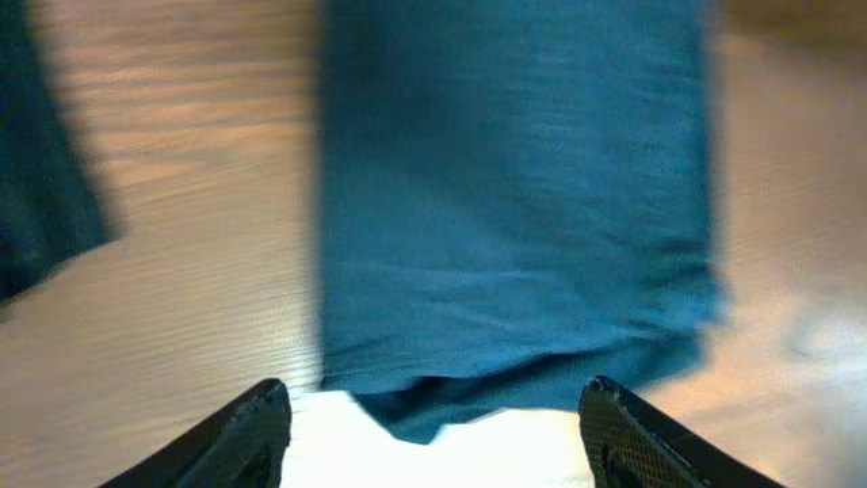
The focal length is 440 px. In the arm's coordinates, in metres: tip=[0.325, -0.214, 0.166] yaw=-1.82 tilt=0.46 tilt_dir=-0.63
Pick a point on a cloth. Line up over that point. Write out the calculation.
Cloth: pixel (52, 222)
Where the gripper would land: (382, 293)
Error right in the picture ~ -0.171 m
Error up in the picture ~ 0.039 m
Picture right, in the arm's axes = (cos(yaw), sin(yaw)) = (cos(-1.82), sin(-1.82)) = (-0.247, -0.969)
Picture up, in the arm's axes = (-sin(yaw), cos(yaw)) = (0.969, -0.247)
Move = error right * picture right + error up * picture up = -0.171 * (-0.247, -0.969) + 0.039 * (0.969, -0.247) = (0.080, 0.156) m
Goal = tip + move = (0.325, -0.214) + (0.080, 0.156) = (0.405, -0.058) m
Length of the move = sqrt(0.080**2 + 0.156**2) = 0.175 m
Already lined up (within 0.02 m)? 0.175 >= 0.02, so no
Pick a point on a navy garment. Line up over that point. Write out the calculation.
Navy garment: pixel (519, 282)
Where the gripper would land: (382, 293)
Error right in the picture ~ 0.085 m
Error up in the picture ~ 0.005 m
Picture right, in the arm's axes = (cos(yaw), sin(yaw)) = (cos(-1.82), sin(-1.82)) = (-0.247, -0.969)
Picture up, in the arm's axes = (-sin(yaw), cos(yaw)) = (0.969, -0.247)
Move = error right * picture right + error up * picture up = 0.085 * (-0.247, -0.969) + 0.005 * (0.969, -0.247) = (-0.016, -0.084) m
Goal = tip + move = (0.325, -0.214) + (-0.016, -0.084) = (0.309, -0.298) m
Length of the move = sqrt((-0.016)**2 + (-0.084)**2) = 0.086 m
Already lined up (within 0.02 m)? 0.086 >= 0.02, so no
